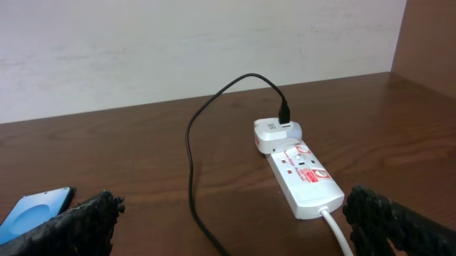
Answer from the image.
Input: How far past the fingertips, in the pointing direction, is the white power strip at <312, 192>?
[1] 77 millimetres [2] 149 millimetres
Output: 2
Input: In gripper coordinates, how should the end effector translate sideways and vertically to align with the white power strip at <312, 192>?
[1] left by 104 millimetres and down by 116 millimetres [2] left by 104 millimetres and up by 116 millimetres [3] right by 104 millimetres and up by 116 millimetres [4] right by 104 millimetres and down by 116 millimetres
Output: 4
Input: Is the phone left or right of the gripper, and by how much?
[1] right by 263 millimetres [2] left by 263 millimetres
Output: 2
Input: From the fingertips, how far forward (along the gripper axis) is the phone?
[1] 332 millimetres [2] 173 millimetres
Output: 2
